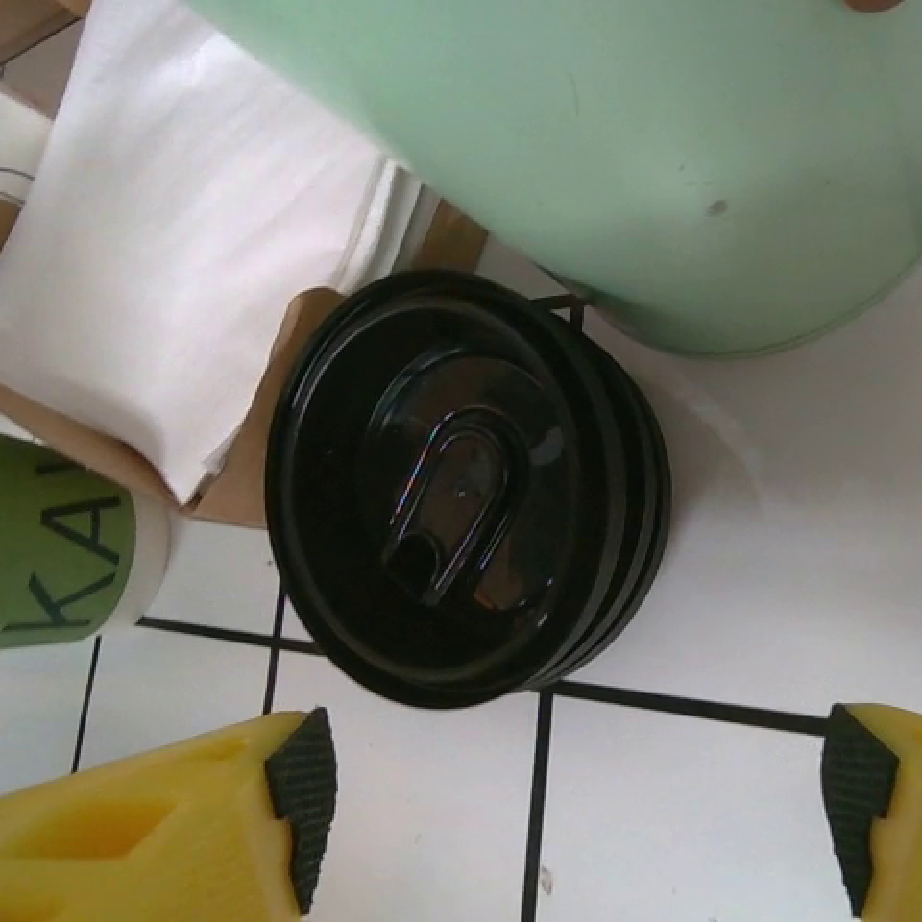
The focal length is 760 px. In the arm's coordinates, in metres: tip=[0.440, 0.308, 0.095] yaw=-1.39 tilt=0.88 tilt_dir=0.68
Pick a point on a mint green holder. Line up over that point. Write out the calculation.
Mint green holder: pixel (677, 156)
Where the gripper would land: (767, 720)
Error right in the picture ≈ 0.017 m (as if seen from straight overhead; perspective puts the point's pixel left of the landing spot)
Error up in the picture ≈ 0.082 m
Picture right, in the arm's axes = (cos(yaw), sin(yaw)) = (cos(-1.39), sin(-1.39)) = (0.180, -0.984)
Picture up, in the arm's axes = (-sin(yaw), cos(yaw)) = (0.984, 0.180)
Move = error right × picture right + error up × picture up = 0.017 × (0.180, -0.984) + 0.082 × (0.984, 0.180) = (0.084, -0.002) m
Target = tip + move = (0.440, 0.308) + (0.084, -0.002) = (0.524, 0.306) m
Length of the move = √(0.084² + (-0.002)²) = 0.084 m
Already lined up (within 0.02 m)? 0.084 ≥ 0.02, so no
